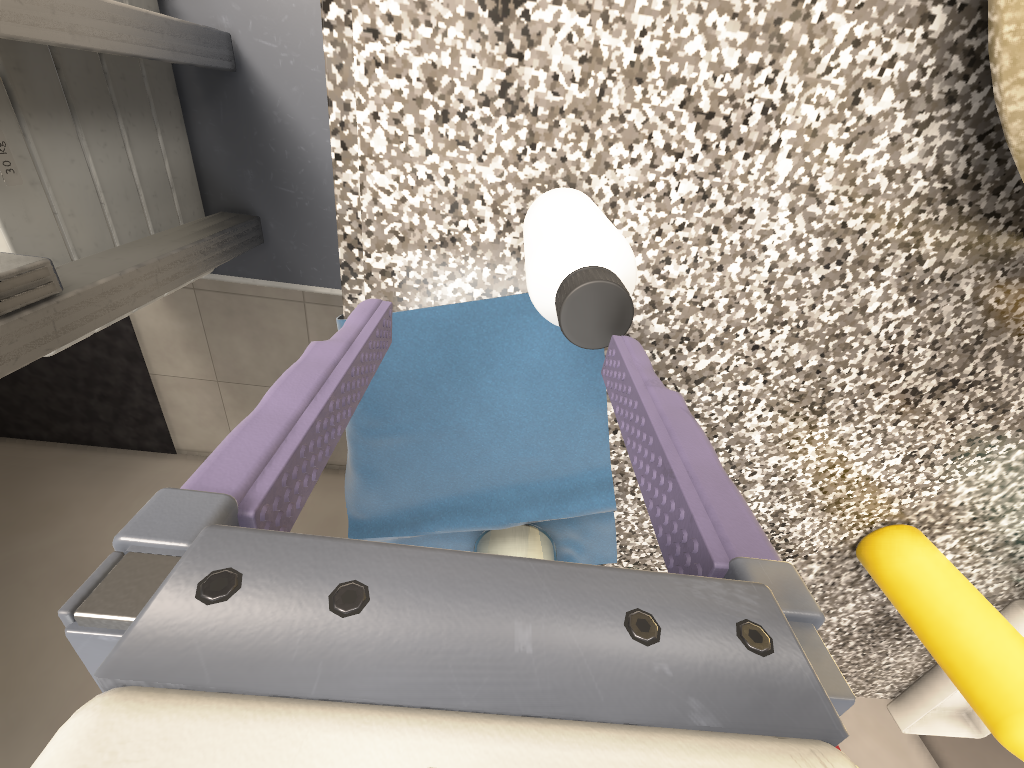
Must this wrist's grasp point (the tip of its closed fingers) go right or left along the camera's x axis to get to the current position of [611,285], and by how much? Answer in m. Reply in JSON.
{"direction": "right", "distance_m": 0.042}

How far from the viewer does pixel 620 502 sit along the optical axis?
0.454m

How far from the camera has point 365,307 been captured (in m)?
0.150

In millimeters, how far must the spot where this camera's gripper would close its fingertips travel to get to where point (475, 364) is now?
204

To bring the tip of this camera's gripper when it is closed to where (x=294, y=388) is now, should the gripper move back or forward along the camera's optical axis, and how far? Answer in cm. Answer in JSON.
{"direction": "back", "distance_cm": 6.3}

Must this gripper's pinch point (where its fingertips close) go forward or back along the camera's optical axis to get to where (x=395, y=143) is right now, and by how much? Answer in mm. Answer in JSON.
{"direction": "forward", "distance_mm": 119}

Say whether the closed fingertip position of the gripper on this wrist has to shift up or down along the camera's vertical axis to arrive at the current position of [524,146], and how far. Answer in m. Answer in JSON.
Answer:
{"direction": "up", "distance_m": 0.136}

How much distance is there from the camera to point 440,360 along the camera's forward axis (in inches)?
14.49

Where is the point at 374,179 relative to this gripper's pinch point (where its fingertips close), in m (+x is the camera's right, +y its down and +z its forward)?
(-0.088, -0.120, 0.130)

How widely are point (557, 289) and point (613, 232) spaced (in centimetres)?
3.8

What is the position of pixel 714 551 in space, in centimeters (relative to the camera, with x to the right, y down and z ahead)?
(3.8, 3.2, 8.3)

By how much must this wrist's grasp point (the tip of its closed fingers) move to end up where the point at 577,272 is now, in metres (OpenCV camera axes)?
(0.031, -0.029, 0.017)

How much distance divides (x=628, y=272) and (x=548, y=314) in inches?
1.63

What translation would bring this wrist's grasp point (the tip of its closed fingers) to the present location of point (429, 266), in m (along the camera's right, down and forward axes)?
(-0.057, -0.070, 0.161)

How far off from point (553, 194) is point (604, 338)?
0.140 m

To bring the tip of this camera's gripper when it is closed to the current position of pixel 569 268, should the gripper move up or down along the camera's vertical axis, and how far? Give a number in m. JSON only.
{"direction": "up", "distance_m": 0.033}

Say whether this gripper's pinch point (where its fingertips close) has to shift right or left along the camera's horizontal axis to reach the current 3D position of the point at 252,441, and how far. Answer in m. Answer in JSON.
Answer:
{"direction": "left", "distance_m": 0.047}

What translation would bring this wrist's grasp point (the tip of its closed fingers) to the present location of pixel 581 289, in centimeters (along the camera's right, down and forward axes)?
(3.1, -1.9, 0.3)

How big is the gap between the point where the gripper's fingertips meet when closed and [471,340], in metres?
0.194

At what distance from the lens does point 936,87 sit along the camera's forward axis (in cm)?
26.9
